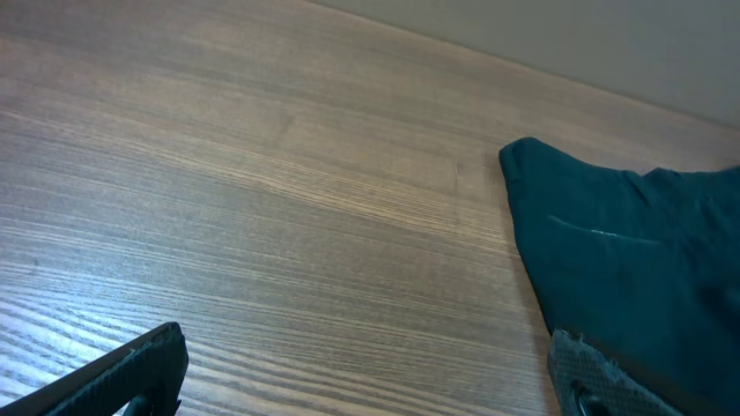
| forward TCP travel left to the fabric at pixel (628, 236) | 0.222 m |
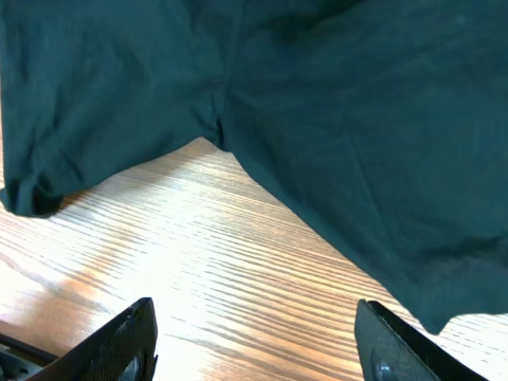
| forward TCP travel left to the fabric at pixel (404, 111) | 0.229 m |
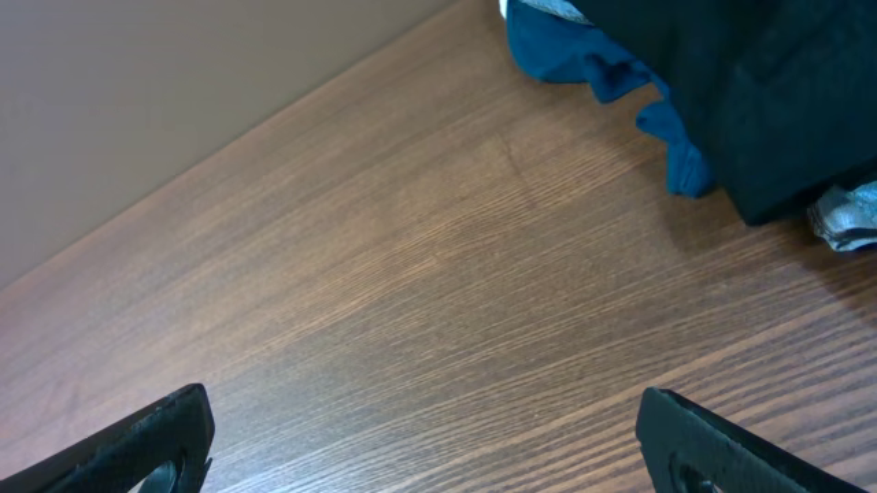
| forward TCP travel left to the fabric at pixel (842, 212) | 0.098 m |
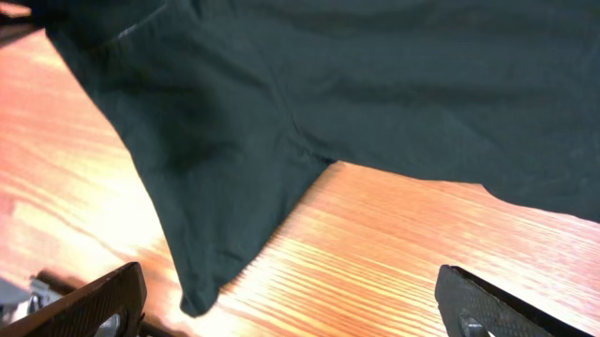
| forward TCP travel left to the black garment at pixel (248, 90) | 0.276 m |
